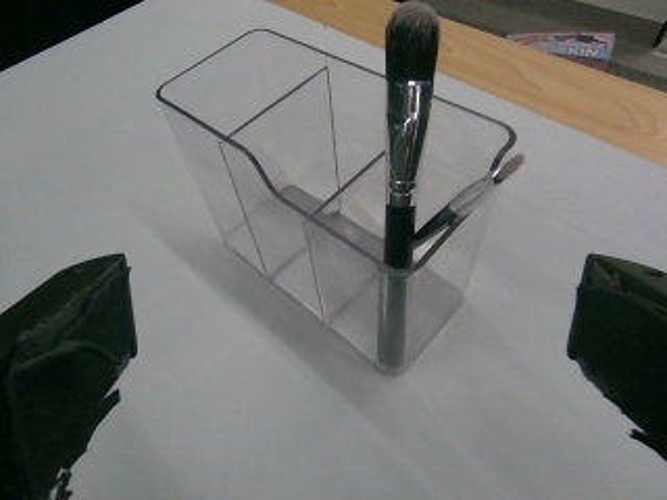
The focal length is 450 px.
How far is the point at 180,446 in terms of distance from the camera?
0.194 metres

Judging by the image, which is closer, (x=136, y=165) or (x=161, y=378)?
(x=161, y=378)

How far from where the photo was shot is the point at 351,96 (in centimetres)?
19.0

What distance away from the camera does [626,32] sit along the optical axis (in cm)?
141.9

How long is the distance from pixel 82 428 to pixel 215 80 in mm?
166

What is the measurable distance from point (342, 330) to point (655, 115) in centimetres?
27.9

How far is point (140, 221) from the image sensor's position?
275 millimetres

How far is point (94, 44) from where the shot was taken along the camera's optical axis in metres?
0.410

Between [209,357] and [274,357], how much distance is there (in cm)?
3.2

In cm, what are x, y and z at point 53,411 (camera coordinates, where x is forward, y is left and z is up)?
(6.2, 4.0, -2.3)

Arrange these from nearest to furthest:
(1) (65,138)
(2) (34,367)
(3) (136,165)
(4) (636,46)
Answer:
1. (2) (34,367)
2. (3) (136,165)
3. (1) (65,138)
4. (4) (636,46)

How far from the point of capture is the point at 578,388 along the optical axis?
7.81 inches

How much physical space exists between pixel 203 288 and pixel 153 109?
0.179 metres

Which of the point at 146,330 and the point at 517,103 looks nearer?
the point at 146,330

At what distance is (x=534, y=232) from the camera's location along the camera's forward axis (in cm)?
24.8

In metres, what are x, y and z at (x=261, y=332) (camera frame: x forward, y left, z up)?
(0.224, 0.036, -0.041)

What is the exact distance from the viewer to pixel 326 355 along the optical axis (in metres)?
0.215

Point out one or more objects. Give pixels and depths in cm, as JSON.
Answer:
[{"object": "black-handled makeup brush", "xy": [407, 178], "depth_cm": 16.8}, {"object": "organizer", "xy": [326, 209], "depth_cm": 16.4}]
